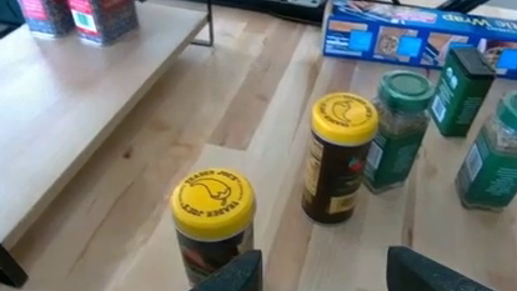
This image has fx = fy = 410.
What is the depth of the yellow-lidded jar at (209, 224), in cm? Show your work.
Actual span ≈ 4.6 cm
Edges: (176, 233), (254, 214)
Span in pixels = sqrt((254 - 176)^2 + (233 - 214)^2) = 80 px
Distance from the camera = focal length * actual span / span in pixels = 410 * 4.6 / 80 = 23.6 cm
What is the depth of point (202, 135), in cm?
44.0
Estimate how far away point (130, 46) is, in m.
0.47
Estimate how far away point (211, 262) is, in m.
0.25
